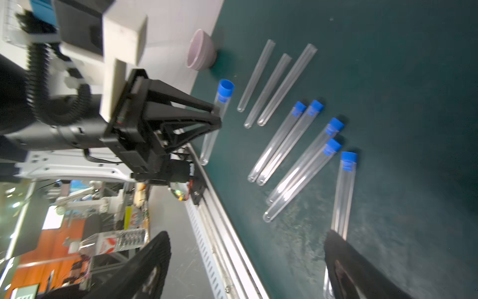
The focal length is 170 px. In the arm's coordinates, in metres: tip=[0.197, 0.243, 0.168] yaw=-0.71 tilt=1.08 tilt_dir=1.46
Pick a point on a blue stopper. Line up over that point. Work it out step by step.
Blue stopper: at (332, 146)
Spot straight below the gripper: (343, 226)
Error right in the image ≈ 0.007 m, after correcting for the viewing angle (in raw pixels, the point is left of the landing spot)
Error up in the image ≈ 0.089 m
Image right, in the arm's axes = (cos(yaw), sin(yaw)) = (cos(-0.71), sin(-0.71)) = (0.758, -0.652)
Image up, in the arm's axes = (-sin(yaw), cos(yaw)) = (0.652, 0.758)
Move = error right × image right + error up × image up = 0.007 × (0.758, -0.652) + 0.089 × (0.652, 0.758) = (0.063, 0.063) m
Target = tip + move = (0.197, 0.243) + (0.063, 0.063) = (0.260, 0.306) m
Distance to move = √(0.063² + 0.063²) = 0.089 m
Lined up already (within 0.02 m)? 0.089 ≥ 0.02, so no
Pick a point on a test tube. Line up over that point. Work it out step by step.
Test tube: at (306, 56)
Spot straight below the gripper: (343, 226)
Error right in the image ≈ -0.010 m
Error up in the image ≈ 0.243 m
Image right, in the arm's axes = (cos(yaw), sin(yaw)) = (cos(-0.71), sin(-0.71)) = (0.758, -0.652)
Image up, in the arm's axes = (-sin(yaw), cos(yaw)) = (0.652, 0.758)
Move = error right × image right + error up × image up = -0.010 × (0.758, -0.652) + 0.243 × (0.652, 0.758) = (0.151, 0.191) m
Target = tip + move = (0.197, 0.243) + (0.151, 0.191) = (0.348, 0.434) m
Distance to move = √(0.151² + 0.191²) = 0.243 m
Lined up already (within 0.02 m)? 0.243 ≥ 0.02, so no
